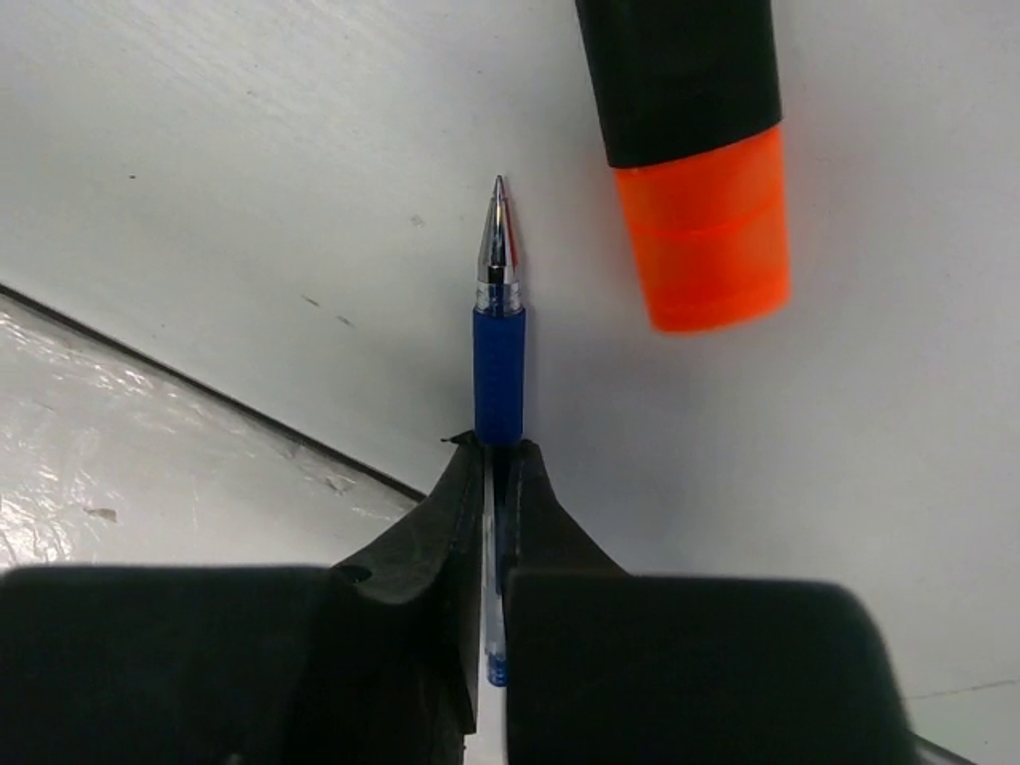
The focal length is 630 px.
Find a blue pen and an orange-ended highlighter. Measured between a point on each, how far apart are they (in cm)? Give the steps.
Blue pen: at (498, 295), depth ≈ 11.9 cm
Orange-ended highlighter: at (686, 78), depth ≈ 8.7 cm
Offset across the image ≈ 3.8 cm
Depth offset = 11.9 − 8.7 = 3.2 cm
Total distance = √(offset across the image² + depth offset²) = √(3.8² + 3.2²) = 5.0 cm
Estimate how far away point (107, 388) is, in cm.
13.5
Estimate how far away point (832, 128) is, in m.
0.106
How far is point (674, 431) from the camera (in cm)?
14.4
